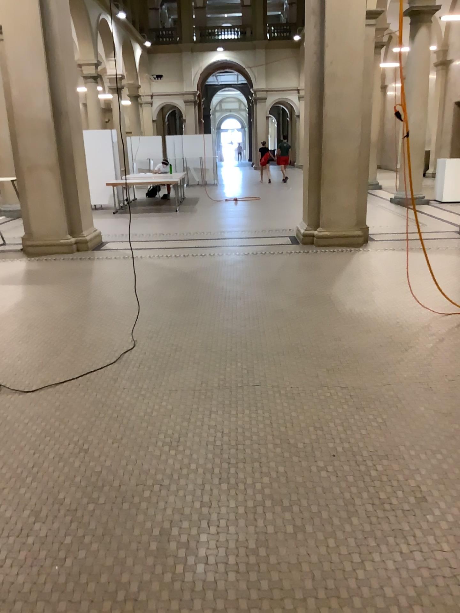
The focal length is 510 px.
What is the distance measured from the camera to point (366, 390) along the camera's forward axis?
3.19 meters

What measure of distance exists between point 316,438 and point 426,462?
0.55 meters

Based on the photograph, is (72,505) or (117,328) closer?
(72,505)

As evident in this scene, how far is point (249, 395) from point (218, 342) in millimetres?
895

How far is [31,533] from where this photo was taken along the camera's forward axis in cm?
211

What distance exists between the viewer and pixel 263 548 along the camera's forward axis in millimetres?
1988

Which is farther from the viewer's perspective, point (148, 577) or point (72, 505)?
point (72, 505)

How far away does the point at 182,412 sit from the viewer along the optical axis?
3020 millimetres

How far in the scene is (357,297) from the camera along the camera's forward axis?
16.1 feet

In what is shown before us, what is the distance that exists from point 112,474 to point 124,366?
126 cm

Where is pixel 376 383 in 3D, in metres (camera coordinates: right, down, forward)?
(0.94, 0.53, 3.28)

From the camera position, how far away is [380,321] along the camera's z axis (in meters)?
4.31

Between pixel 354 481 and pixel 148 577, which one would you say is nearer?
pixel 148 577

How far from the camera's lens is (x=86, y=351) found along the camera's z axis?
3.93 metres

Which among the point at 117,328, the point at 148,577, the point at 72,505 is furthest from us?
the point at 117,328

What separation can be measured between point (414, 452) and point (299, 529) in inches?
31.6

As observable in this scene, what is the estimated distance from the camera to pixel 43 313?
4828 mm

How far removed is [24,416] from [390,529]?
2105 mm

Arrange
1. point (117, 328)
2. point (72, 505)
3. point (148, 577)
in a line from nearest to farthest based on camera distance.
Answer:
point (148, 577), point (72, 505), point (117, 328)

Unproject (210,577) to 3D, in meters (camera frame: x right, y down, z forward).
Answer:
(-0.07, 1.01, 1.87)

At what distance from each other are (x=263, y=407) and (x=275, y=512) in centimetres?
91

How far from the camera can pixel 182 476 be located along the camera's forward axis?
95.7 inches

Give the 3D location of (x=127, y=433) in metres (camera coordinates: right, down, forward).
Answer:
(-0.56, 0.73, 2.81)
